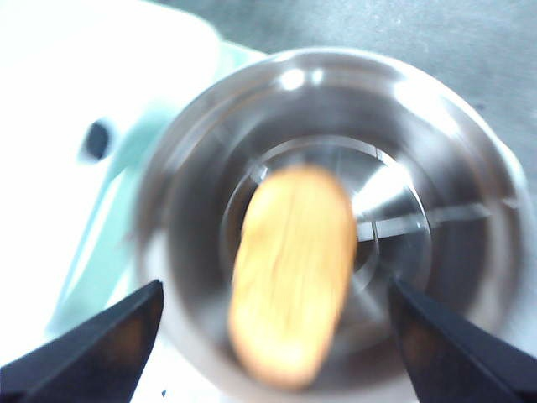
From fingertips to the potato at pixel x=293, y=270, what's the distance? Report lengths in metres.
It measures 0.034 m.
